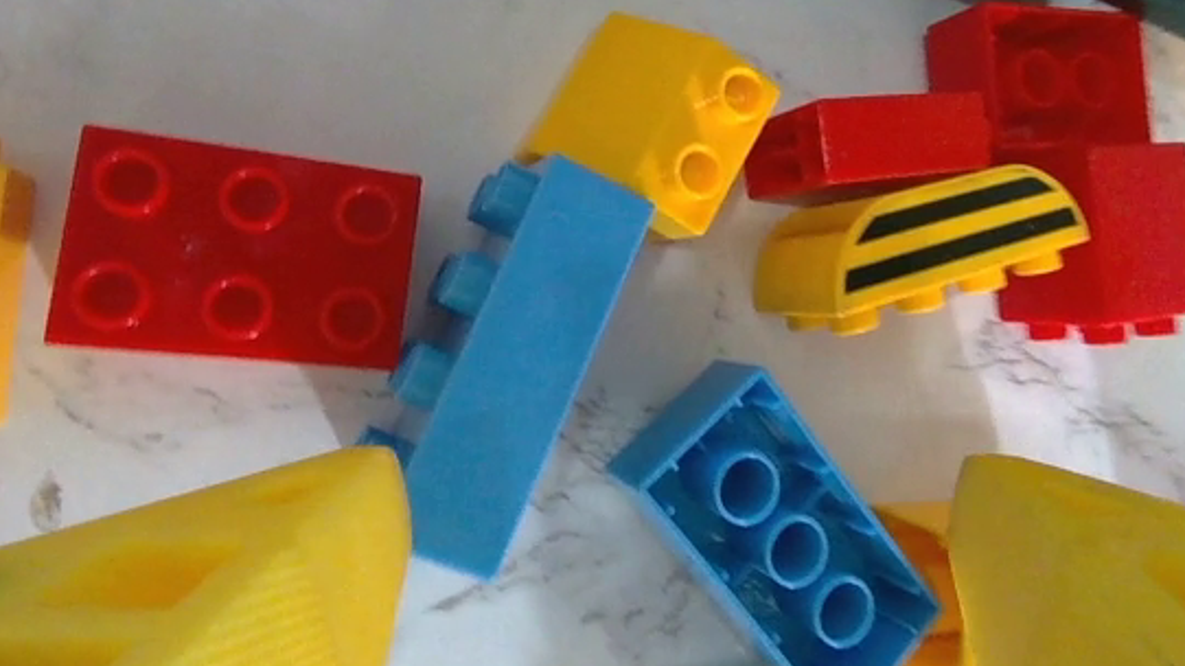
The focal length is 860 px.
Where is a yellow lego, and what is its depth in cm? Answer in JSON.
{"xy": [658, 108], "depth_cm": 14.6}
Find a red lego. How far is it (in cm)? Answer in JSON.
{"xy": [200, 246], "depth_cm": 12.4}
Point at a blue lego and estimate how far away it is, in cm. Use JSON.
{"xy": [726, 469], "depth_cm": 16.1}
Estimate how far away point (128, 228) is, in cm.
12.1
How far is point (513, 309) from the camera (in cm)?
13.0
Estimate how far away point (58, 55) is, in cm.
13.6
